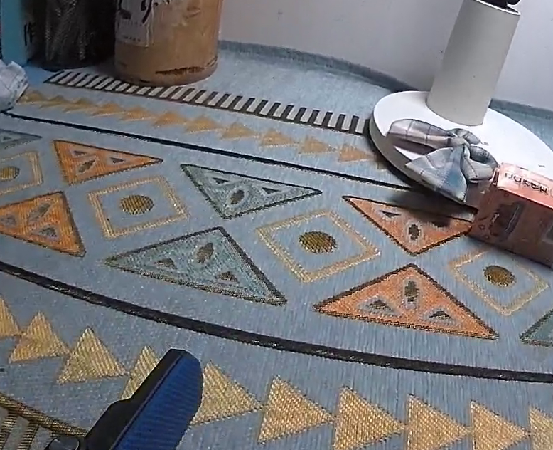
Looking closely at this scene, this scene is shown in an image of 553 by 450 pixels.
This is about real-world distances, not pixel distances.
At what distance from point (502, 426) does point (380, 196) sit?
152 millimetres

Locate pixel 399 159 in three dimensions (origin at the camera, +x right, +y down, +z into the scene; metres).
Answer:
(0.078, -0.043, 0.270)

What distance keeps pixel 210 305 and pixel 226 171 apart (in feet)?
0.33

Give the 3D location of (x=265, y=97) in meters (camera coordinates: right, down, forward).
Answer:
(-0.011, -0.102, 0.345)

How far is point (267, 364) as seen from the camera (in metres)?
0.17

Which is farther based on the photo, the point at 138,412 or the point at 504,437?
the point at 504,437

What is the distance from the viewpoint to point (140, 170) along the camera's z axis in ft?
0.84

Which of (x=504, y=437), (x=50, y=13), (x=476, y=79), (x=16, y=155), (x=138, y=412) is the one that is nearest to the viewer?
(x=138, y=412)

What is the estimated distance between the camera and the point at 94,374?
15.3 cm

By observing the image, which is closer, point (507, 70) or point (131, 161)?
point (131, 161)

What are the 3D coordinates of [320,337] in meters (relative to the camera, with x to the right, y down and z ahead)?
(0.017, 0.047, 0.177)

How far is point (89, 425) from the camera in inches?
5.36

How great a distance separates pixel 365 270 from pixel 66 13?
0.35 meters

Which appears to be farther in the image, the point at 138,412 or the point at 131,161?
the point at 131,161

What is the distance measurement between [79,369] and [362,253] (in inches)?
5.68

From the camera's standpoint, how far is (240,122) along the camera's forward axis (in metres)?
0.31

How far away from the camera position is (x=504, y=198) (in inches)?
8.24

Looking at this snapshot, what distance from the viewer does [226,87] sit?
35.2 centimetres

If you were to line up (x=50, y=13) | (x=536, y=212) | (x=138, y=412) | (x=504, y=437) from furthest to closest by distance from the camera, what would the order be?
(x=50, y=13), (x=536, y=212), (x=504, y=437), (x=138, y=412)

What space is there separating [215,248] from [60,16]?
30.1cm

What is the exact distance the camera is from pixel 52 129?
28.4cm

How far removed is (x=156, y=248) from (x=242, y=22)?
27.2cm

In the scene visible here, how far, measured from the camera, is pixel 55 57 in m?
0.36
